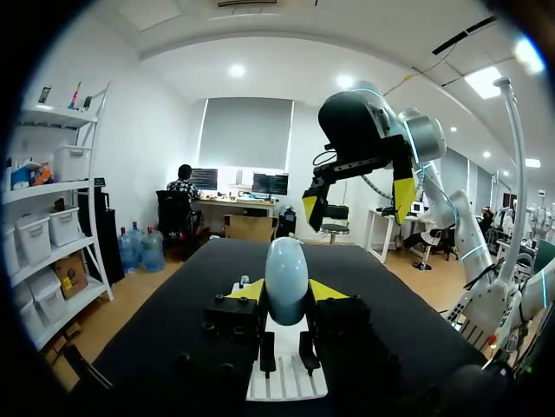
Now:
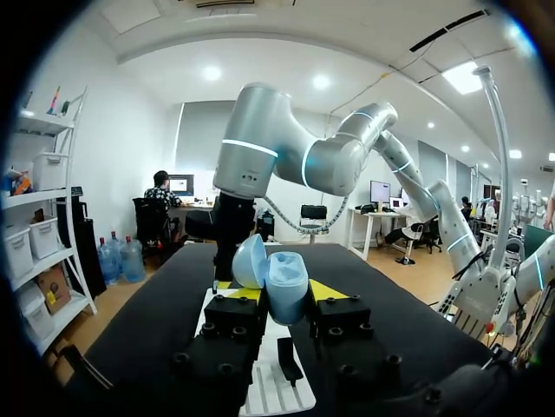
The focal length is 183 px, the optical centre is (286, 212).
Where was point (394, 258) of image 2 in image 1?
[411, 262]
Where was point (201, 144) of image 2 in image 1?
[225, 140]
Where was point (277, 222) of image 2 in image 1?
[298, 220]
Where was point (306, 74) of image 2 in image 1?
[331, 73]
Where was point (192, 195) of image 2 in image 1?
[216, 190]
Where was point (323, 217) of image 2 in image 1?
[345, 217]
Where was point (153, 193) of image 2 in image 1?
[176, 186]
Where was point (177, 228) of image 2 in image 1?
[199, 221]
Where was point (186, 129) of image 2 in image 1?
[211, 125]
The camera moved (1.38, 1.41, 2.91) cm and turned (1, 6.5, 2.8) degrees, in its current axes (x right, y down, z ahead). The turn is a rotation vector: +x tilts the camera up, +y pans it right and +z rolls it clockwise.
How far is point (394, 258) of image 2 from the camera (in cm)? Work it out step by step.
In image 1: (411, 262)
Lens distortion: too large to triangulate
Estimated depth ≈ 244.8 cm
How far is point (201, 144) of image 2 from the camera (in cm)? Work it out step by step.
In image 1: (225, 140)
Lens distortion: too large to triangulate
Estimated depth ≈ 265.9 cm
